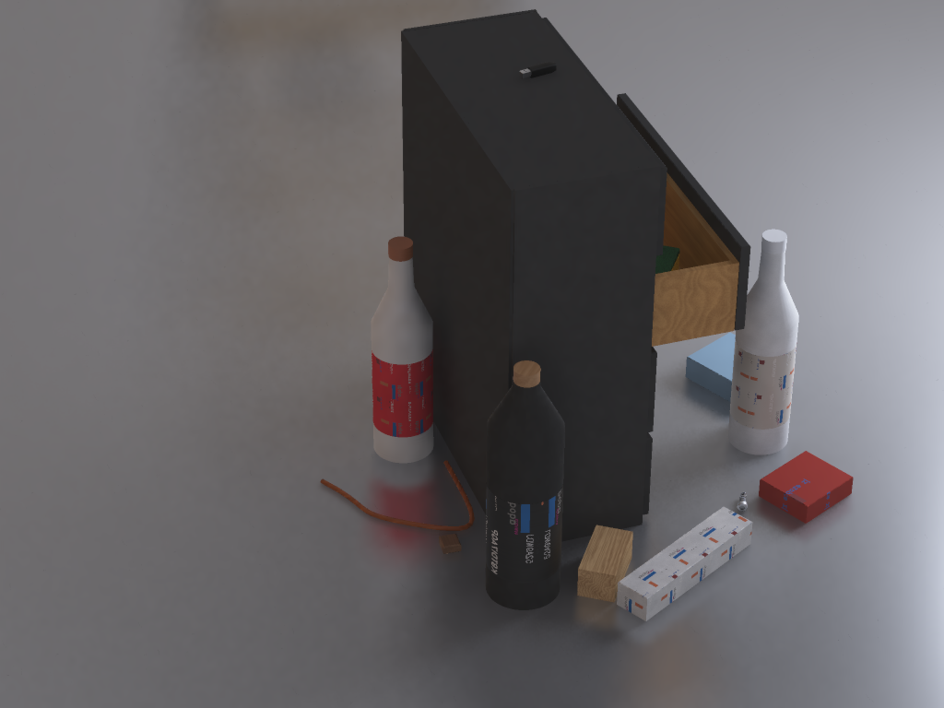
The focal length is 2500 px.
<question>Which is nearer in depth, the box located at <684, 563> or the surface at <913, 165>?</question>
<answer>The nearer one is the box located at <684, 563>.</answer>
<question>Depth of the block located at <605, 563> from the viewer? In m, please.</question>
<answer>2.9m or so.</answer>
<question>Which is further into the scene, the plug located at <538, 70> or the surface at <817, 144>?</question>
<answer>Farther: the surface at <817, 144></answer>
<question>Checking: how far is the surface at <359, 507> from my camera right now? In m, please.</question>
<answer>About 3.1m from the camera.</answer>
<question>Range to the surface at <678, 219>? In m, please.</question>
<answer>3.0m, roughly.</answer>
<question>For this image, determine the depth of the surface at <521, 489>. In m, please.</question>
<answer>Roughly 2.8m from the viewpoint.</answer>
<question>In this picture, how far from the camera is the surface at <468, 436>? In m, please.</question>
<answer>The depth is 3.1m.</answer>
